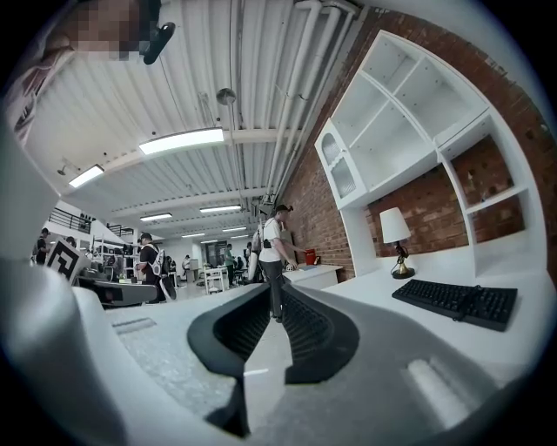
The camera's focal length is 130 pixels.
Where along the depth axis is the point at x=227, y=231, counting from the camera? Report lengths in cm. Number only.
451

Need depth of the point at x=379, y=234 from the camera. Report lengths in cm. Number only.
90

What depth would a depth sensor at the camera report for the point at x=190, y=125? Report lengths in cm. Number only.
147

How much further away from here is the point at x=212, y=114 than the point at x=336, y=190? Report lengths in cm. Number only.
48

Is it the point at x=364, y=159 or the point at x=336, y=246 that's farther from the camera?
point at x=336, y=246

